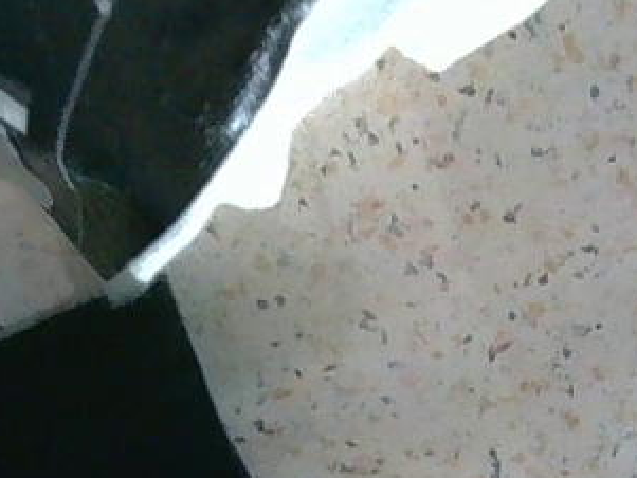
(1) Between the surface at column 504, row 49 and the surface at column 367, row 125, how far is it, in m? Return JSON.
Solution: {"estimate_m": 0.028}
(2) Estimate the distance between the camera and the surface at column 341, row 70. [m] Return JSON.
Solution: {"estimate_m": 0.105}
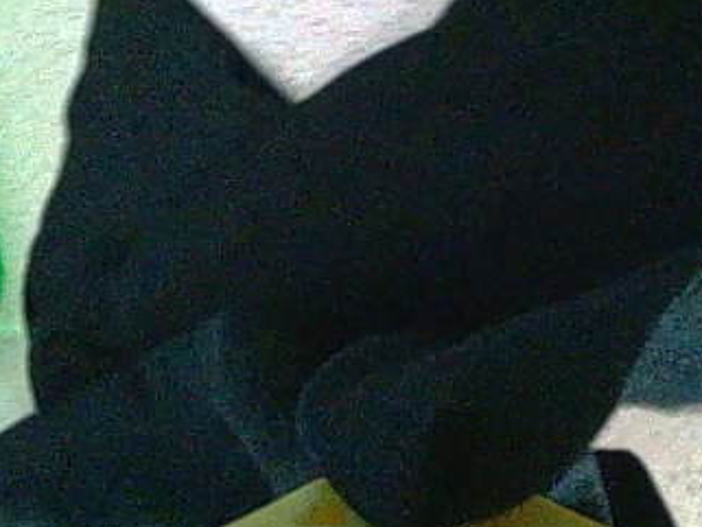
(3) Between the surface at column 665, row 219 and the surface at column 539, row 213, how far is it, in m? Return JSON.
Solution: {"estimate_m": 0.041}
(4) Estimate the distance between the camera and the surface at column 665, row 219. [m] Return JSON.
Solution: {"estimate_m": 0.226}
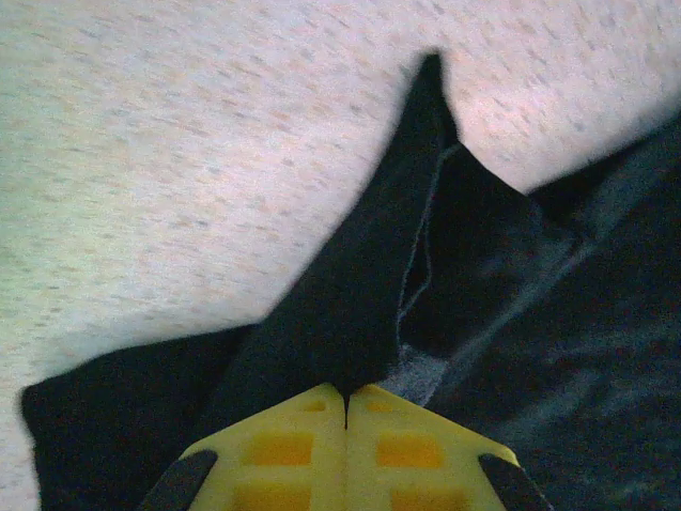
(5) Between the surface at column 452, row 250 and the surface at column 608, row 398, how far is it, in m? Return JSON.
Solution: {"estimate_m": 0.096}
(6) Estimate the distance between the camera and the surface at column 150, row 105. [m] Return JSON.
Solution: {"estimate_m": 0.200}
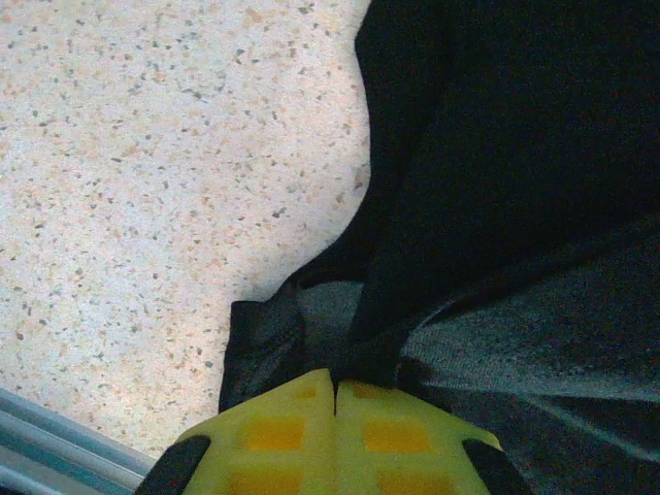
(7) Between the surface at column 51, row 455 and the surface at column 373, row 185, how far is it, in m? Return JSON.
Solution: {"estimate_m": 0.209}
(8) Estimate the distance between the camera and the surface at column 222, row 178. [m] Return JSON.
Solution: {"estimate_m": 0.167}
